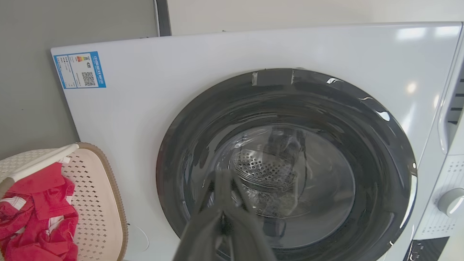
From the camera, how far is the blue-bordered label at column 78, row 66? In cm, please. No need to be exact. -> 45 cm.
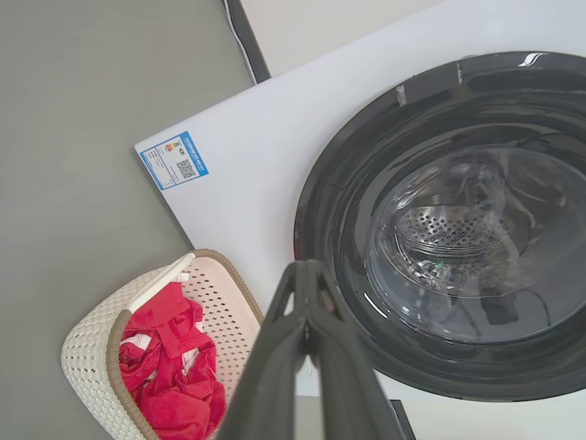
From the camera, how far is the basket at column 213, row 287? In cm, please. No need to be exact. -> 52 cm.
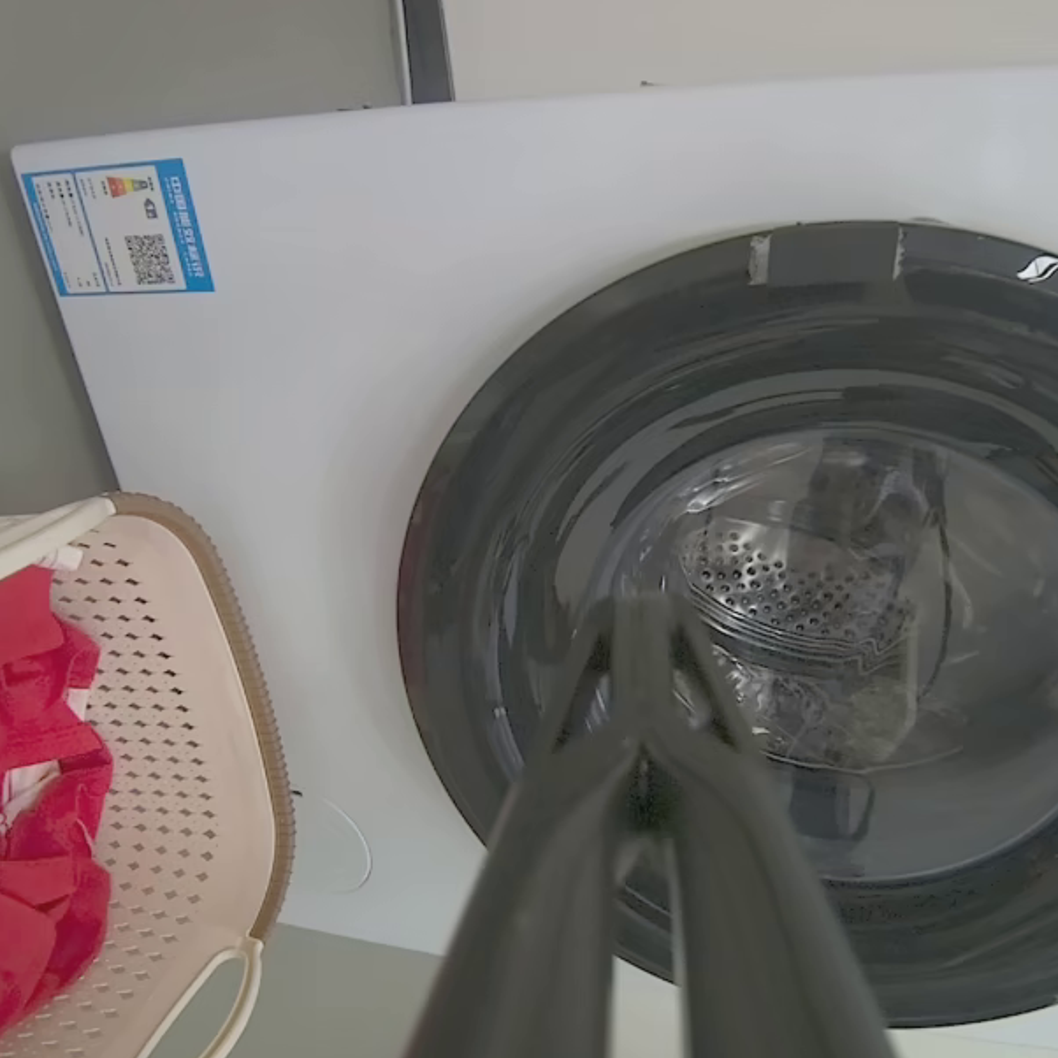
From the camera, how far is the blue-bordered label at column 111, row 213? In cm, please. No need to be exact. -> 45 cm.
